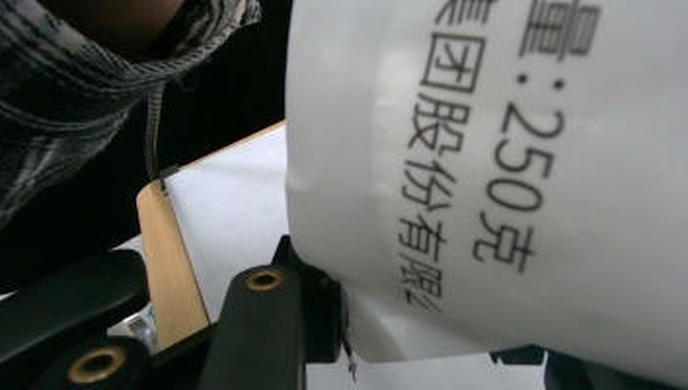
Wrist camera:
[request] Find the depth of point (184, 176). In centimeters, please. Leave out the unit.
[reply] 41.8
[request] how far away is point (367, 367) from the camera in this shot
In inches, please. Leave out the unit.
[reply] 8.2
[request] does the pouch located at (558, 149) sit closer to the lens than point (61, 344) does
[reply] Yes.
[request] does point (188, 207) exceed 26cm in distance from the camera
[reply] Yes.
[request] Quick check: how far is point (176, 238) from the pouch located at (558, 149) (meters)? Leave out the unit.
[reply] 0.349
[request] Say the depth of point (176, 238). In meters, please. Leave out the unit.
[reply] 0.355
